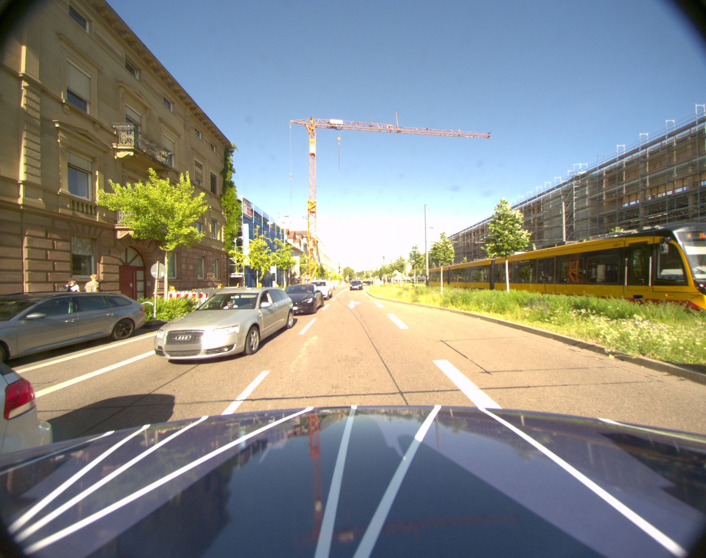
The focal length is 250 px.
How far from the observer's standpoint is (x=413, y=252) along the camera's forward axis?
3246 cm

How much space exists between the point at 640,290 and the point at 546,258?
5211 mm

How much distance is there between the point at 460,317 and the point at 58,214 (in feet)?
55.2

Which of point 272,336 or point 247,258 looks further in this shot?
point 247,258

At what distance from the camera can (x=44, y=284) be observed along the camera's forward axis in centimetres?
966

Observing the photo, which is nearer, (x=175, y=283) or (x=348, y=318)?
(x=348, y=318)

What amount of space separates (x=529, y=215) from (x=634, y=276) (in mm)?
61738

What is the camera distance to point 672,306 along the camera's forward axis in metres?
8.94

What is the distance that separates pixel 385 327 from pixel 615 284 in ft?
34.2

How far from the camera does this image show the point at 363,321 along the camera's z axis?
9.79m

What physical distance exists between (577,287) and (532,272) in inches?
153

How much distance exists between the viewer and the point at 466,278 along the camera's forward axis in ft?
87.0

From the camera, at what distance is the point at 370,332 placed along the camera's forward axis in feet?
25.9

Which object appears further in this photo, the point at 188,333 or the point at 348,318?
the point at 348,318

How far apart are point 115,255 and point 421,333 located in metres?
15.3

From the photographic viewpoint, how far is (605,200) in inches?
1610

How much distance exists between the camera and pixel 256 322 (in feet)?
18.5

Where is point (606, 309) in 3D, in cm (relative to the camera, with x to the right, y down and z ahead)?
(894, 98, 879)

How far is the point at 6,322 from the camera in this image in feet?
17.1

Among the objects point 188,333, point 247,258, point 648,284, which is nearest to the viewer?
point 188,333

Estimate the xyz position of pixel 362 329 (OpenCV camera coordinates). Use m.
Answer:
(0.26, 1.59, 8.24)

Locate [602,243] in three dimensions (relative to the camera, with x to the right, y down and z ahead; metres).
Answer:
(11.22, -1.72, 11.21)

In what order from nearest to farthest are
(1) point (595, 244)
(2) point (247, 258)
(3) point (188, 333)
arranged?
(3) point (188, 333) → (1) point (595, 244) → (2) point (247, 258)
